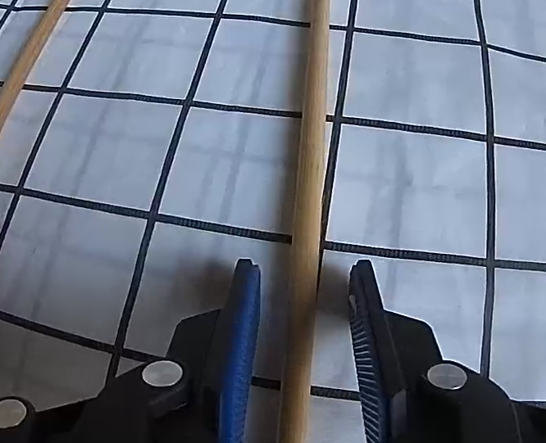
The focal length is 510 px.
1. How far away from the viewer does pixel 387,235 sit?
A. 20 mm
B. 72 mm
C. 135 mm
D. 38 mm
C.
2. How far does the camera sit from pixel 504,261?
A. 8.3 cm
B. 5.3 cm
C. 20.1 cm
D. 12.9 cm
D.
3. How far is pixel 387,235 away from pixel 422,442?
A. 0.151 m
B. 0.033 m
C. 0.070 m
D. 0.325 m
C.
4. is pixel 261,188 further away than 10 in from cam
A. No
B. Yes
A.
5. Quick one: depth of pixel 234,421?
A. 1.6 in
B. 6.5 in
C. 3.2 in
C.
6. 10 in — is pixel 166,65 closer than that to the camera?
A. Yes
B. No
A.
